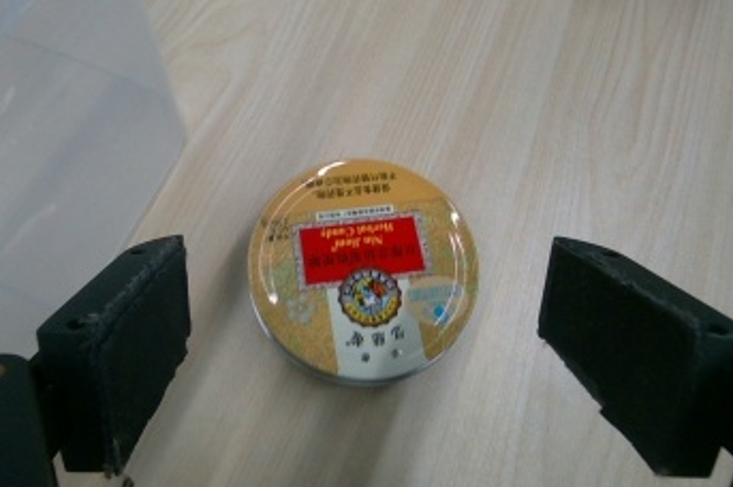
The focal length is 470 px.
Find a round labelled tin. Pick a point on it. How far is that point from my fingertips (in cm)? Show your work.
Where the fingertips would meet: at (364, 263), depth ≈ 11.4 cm
Round labelled tin: at (364, 259), depth ≈ 14.0 cm
Ahead = object depth - fingertip depth = 14.0 - 11.4 = 2.6 cm
Right of the fingertips ≈ 0.2 cm
Down from the fingertips ≈ 0.0 cm
Straight-line distance = √(ahead² + right² + down²) = √(2.6² + 0.2² + 0.0²) = 2.6 cm
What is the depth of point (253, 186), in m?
0.175
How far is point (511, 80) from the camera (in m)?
0.199
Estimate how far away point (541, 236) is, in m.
0.172
